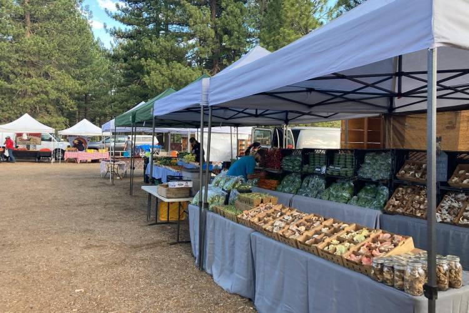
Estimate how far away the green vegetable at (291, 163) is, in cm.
621.5
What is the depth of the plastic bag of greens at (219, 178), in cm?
598.0
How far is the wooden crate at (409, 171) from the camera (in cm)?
434.4
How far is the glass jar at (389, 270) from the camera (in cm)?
222.1
